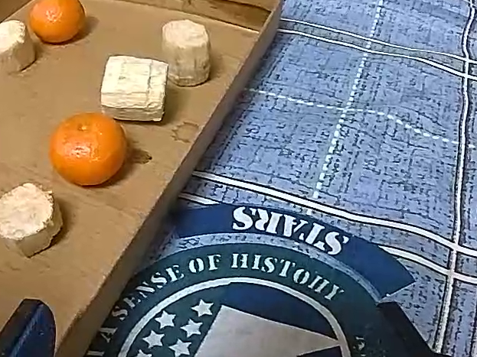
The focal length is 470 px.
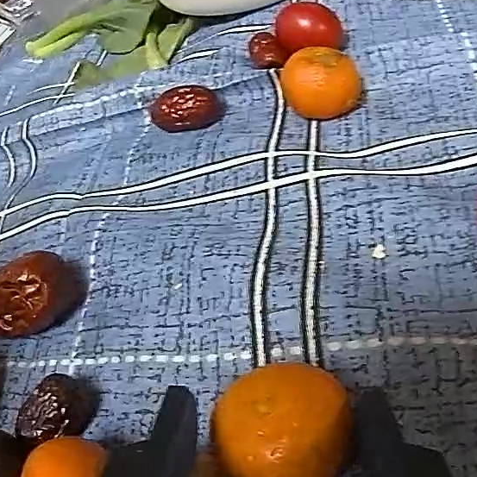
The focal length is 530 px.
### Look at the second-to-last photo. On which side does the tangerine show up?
left

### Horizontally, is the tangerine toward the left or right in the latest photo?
right

